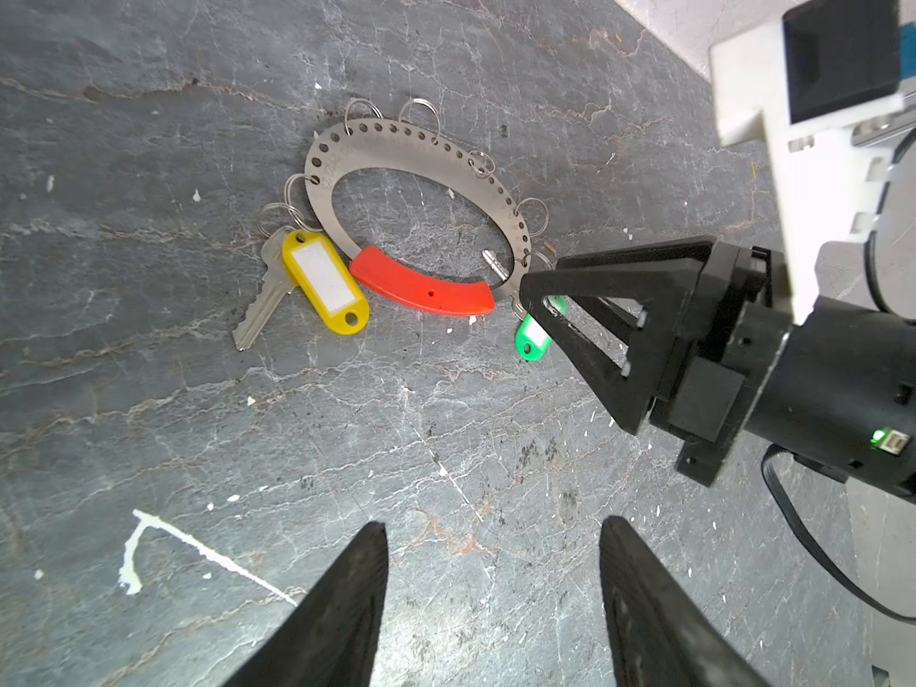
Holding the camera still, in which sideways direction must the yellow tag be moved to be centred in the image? Right
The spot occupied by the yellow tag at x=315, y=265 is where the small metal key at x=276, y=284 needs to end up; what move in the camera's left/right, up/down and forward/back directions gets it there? 1.4 centimeters right; 0.8 centimeters up; 0.6 centimeters forward
